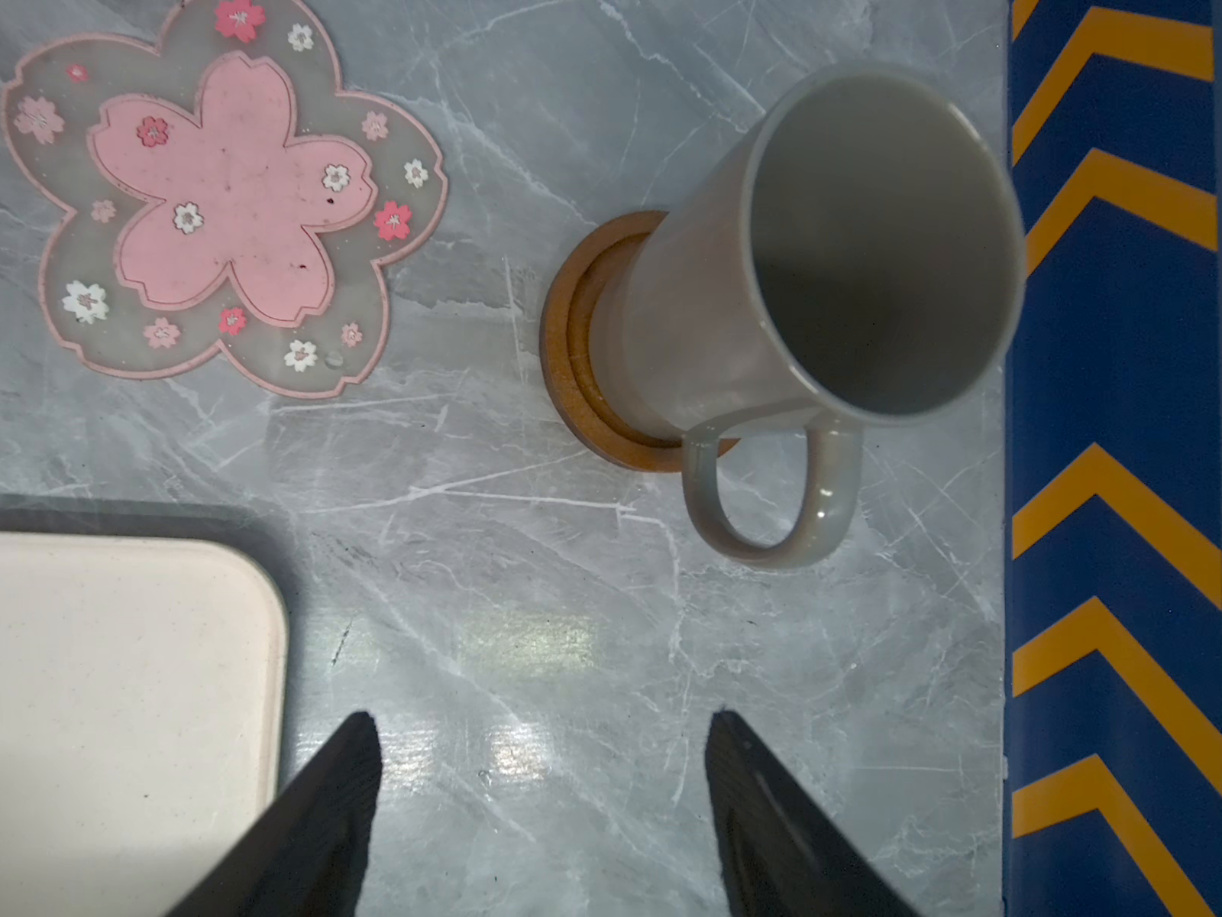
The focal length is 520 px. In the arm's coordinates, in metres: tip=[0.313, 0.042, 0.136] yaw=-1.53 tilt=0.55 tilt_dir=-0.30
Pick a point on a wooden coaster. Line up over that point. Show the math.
Wooden coaster: pixel (608, 250)
Where the gripper would land: (477, 585)
Error right in the image ≈ 0.055 m
Error up in the image ≈ 0.135 m
Image right, in the arm's axes = (cos(yaw), sin(yaw)) = (cos(-1.53), sin(-1.53)) = (0.041, -0.999)
Image up, in the arm's axes = (-sin(yaw), cos(yaw)) = (0.999, 0.041)
Move = error right · image right + error up · image up = 0.055 · (0.041, -0.999) + 0.135 · (0.999, 0.041) = (0.137, -0.049) m
Goal = tip + move = (0.313, 0.042) + (0.137, -0.049) = (0.450, -0.007) m
Distance to move = √(0.137² + (-0.049)²) = 0.145 m
Lined up already (within 0.02 m)? 0.145 ≥ 0.02, so no
